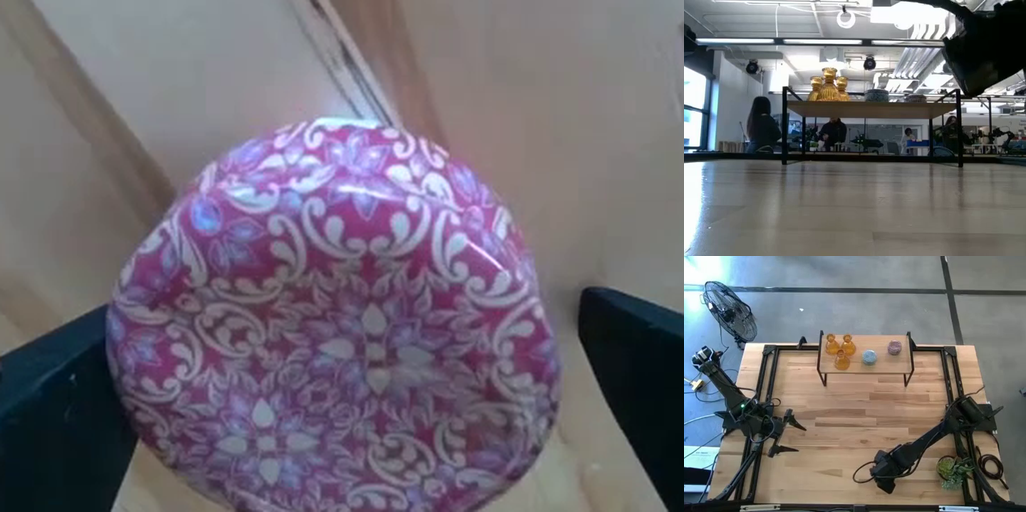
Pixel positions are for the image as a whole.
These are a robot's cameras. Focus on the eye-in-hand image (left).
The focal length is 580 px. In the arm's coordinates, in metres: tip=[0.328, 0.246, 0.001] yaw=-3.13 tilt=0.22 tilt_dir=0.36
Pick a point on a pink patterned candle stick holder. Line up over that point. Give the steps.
Pink patterned candle stick holder: at (340, 361)
Where the gripper would land: (388, 308)
Error right in the picture ~ -0.003 m
Error up in the picture ~ 0.013 m, ignoring height (the point only appears below the landing spot because of the viewpoint)
Picture right, in the arm's axes = (cos(yaw), sin(yaw)) = (cos(-3.13), sin(-3.13)) = (-1.000, -0.012)
Picture up, in the arm's axes = (-sin(yaw), cos(yaw)) = (0.012, -1.000)
Move = error right * picture right + error up * picture up = -0.003 * (-1.000, -0.012) + 0.013 * (0.012, -1.000) = (0.003, -0.013) m
Target = tip + move = (0.328, 0.246) + (0.003, -0.013) = (0.331, 0.233) m
Length of the move = sqrt(0.003**2 + (-0.013)**2) = 0.013 m
Lined up before the move (within 0.02 m)? 0.013 < 0.02, so yes
